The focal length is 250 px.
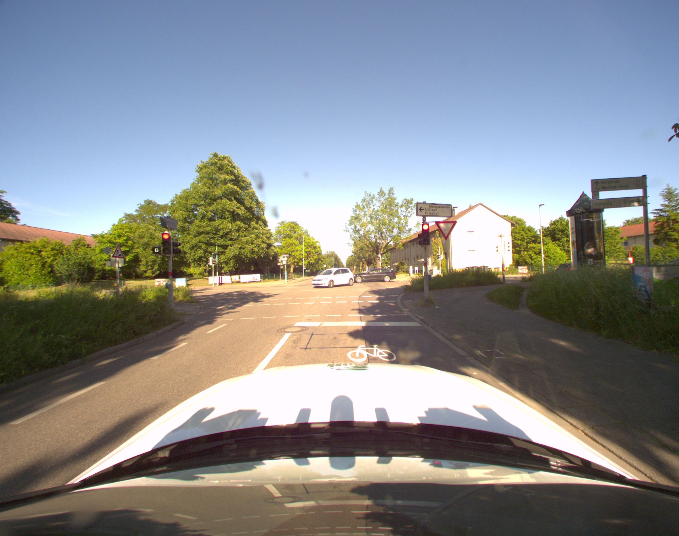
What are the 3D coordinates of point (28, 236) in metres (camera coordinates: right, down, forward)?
(-48.91, -4.61, 39.38)

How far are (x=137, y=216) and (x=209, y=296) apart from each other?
40.5 m

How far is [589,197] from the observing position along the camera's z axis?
203 inches

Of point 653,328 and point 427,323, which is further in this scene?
point 427,323

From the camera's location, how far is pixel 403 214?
124 ft

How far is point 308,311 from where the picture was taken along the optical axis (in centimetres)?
901

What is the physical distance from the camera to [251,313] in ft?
30.0

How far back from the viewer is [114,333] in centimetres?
556

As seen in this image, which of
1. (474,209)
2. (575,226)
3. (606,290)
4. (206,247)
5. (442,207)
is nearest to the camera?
(606,290)

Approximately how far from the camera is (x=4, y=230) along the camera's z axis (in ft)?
122

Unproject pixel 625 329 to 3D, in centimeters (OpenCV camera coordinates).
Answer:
(508, 113, 459)

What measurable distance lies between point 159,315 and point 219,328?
203 centimetres

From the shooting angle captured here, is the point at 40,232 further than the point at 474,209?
Yes

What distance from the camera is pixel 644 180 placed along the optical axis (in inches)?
202

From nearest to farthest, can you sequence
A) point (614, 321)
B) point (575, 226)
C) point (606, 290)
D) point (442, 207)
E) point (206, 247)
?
point (614, 321), point (606, 290), point (442, 207), point (575, 226), point (206, 247)

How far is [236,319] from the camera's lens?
8.11 meters

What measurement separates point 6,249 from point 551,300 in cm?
5238

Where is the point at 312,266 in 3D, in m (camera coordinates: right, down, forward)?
(-8.34, -0.02, 66.07)

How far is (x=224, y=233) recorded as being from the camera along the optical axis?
29.8 m

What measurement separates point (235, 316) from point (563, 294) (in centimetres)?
947

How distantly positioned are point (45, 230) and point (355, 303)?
208 feet

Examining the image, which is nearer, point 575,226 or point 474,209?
point 575,226

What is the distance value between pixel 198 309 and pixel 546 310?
12.5 m
